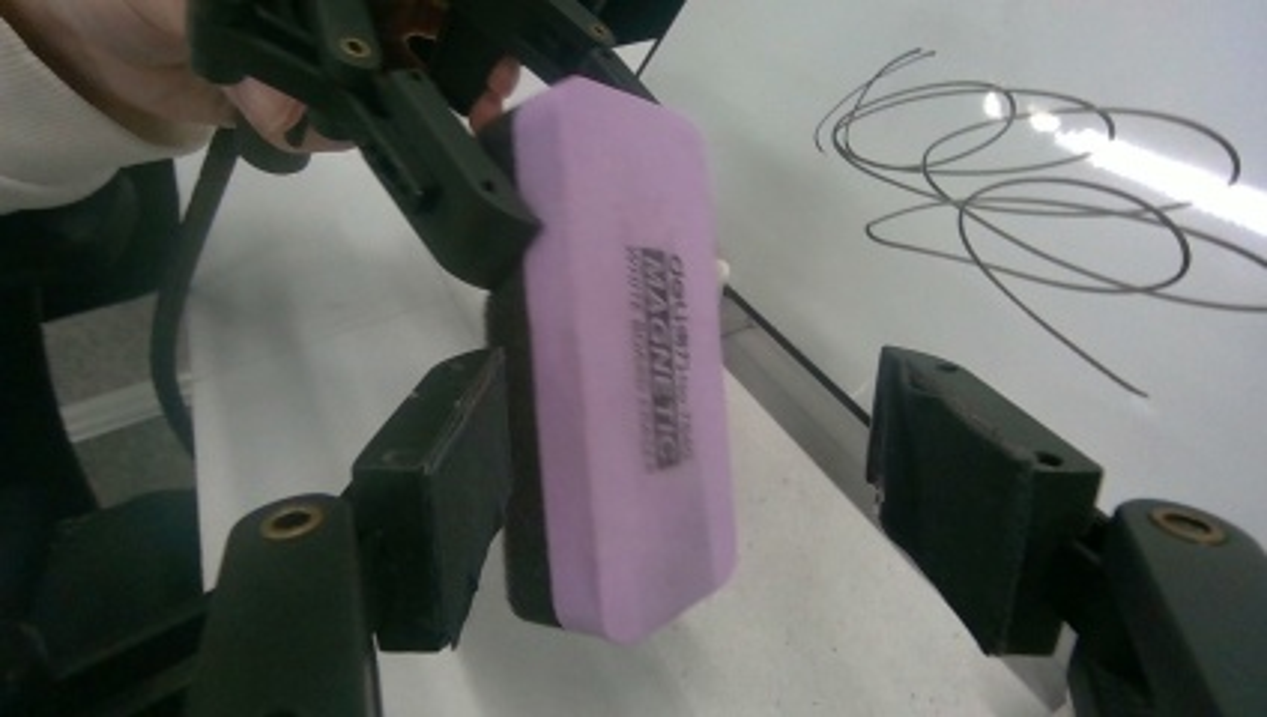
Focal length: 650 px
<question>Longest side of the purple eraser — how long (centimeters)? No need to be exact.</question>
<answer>About 11 cm.</answer>
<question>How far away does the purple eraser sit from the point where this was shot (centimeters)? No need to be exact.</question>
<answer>I'd estimate 13 cm.</answer>
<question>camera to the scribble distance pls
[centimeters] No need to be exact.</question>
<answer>Approximately 19 cm.</answer>
